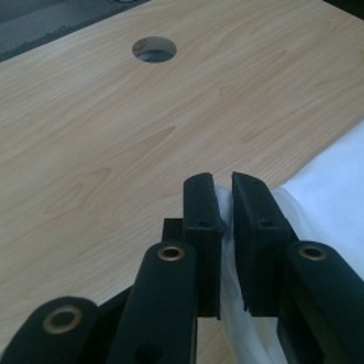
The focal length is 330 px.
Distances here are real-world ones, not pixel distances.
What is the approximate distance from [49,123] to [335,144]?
0.854 ft

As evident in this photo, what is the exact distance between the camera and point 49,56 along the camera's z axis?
1.161 ft

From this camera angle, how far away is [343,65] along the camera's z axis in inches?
14.33

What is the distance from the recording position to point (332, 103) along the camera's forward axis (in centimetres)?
32.8

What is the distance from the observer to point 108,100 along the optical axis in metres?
0.32

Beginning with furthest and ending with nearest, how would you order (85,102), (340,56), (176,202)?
(340,56) → (85,102) → (176,202)

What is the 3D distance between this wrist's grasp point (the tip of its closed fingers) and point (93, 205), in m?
0.16

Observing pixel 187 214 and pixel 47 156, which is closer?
pixel 187 214

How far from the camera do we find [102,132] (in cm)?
29.6

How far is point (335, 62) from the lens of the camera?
1.200 ft

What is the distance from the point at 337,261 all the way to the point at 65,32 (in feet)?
5.10

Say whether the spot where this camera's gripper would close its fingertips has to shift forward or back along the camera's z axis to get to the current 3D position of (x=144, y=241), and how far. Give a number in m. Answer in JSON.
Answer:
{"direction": "forward", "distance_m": 0.126}

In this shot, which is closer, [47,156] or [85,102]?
[47,156]

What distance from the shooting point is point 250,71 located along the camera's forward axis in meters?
0.35

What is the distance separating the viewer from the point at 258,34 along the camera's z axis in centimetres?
39.2

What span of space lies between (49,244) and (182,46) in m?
0.26

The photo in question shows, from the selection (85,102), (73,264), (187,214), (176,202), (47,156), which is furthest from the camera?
(85,102)

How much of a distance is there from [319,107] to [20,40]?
4.529ft

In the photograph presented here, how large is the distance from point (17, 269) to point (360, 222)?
253mm

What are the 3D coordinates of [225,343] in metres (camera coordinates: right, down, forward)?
(0.027, 0.100, 0.202)

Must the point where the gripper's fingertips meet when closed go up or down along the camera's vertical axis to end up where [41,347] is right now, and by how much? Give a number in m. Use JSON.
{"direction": "down", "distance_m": 0.018}

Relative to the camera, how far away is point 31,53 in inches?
13.97

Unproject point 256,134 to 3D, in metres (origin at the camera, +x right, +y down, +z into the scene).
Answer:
(0.069, -0.044, 0.301)

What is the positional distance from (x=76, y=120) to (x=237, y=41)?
0.21 metres

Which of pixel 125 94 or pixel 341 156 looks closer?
pixel 341 156

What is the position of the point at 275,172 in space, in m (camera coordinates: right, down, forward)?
(0.079, -0.008, 0.278)

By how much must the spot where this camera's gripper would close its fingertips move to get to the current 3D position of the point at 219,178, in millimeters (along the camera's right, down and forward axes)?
(19, -11, 159)
